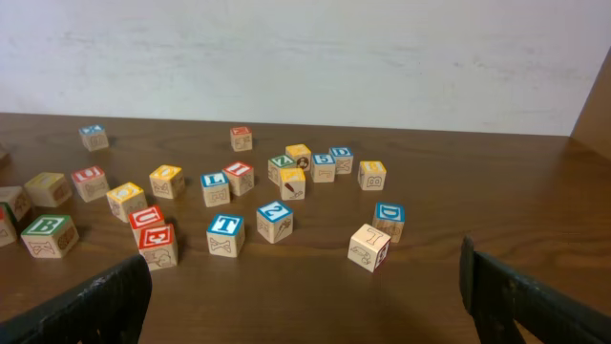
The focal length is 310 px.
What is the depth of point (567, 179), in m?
0.493
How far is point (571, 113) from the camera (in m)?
0.625
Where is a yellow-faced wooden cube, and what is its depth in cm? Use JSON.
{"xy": [48, 186], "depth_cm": 35.9}
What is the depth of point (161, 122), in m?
0.601
